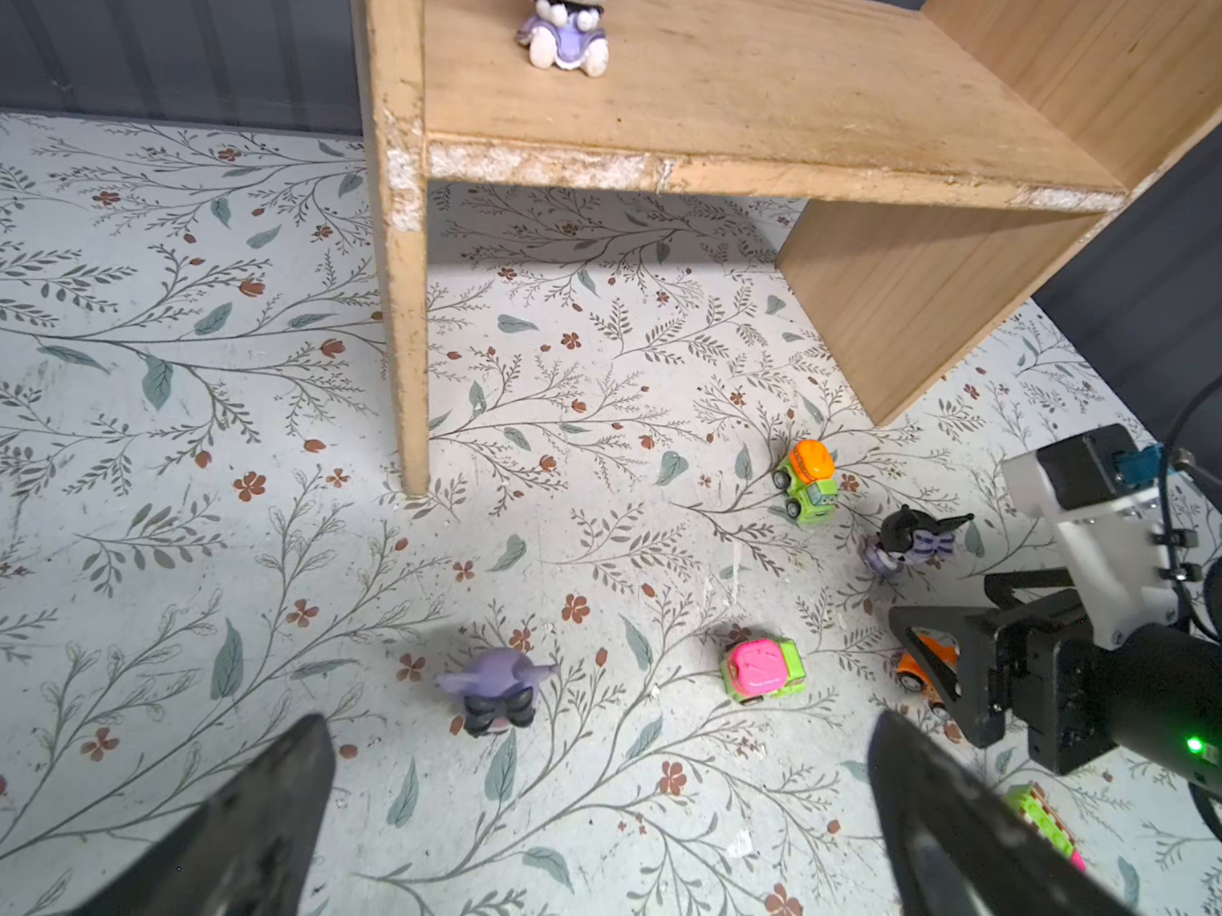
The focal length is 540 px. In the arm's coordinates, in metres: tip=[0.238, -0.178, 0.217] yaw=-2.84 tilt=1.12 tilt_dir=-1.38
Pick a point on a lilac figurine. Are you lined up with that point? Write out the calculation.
Lilac figurine: pixel (497, 693)
Where the gripper would land, going straight down: (494, 823)
Gap right in the picture ≈ -0.008 m
Gap up in the picture ≈ 0.042 m
Picture right, in the arm's axes = (cos(yaw), sin(yaw)) = (cos(-2.84), sin(-2.84)) = (-0.955, -0.297)
Picture up, in the arm's axes = (-sin(yaw), cos(yaw)) = (0.297, -0.955)
Move = gap right × picture right + gap up × picture up = -0.008 × (-0.955, -0.297) + 0.042 × (0.297, -0.955) = (0.020, -0.038) m
Goal = tip + move = (0.238, -0.178) + (0.020, -0.038) = (0.258, -0.216) m
Distance to move = √(0.020² + (-0.038)²) = 0.043 m
Lined up (within 0.02 m)? 0.043 ≥ 0.02, so no
